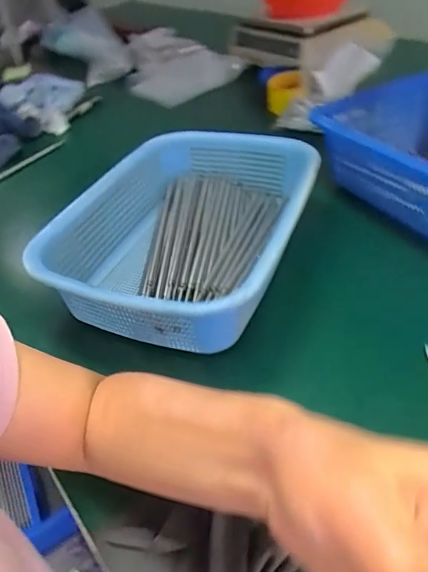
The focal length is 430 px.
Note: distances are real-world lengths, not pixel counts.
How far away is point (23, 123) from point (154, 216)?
0.37 meters

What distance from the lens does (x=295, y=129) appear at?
72.4 centimetres

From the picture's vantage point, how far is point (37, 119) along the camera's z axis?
786mm

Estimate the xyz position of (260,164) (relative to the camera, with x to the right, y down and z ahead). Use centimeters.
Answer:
(6.3, -16.3, 57.8)

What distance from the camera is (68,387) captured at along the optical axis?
28.2cm

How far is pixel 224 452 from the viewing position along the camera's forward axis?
0.670ft

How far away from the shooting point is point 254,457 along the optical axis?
0.611ft

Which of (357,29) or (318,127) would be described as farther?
(357,29)

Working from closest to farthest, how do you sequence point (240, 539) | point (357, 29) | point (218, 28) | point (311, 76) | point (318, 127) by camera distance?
point (240, 539)
point (318, 127)
point (311, 76)
point (357, 29)
point (218, 28)

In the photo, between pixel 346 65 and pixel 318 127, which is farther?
pixel 346 65

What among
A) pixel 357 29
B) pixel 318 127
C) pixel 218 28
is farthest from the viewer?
pixel 218 28

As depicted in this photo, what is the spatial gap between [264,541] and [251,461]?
0.396 feet

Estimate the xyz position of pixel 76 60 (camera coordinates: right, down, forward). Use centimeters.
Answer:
(-30.2, -49.4, 94.0)

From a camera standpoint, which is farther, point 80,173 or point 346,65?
point 80,173

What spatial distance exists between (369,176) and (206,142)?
0.726 feet

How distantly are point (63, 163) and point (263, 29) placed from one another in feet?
1.65

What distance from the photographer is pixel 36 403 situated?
265 mm

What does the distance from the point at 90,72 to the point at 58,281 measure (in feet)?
2.36

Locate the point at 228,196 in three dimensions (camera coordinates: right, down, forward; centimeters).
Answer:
(1.9, -12.0, 57.4)

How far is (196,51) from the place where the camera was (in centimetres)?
89.3

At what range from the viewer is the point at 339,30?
85.6cm

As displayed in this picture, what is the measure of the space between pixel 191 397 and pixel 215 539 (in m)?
0.11

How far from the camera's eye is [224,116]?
2.691 feet
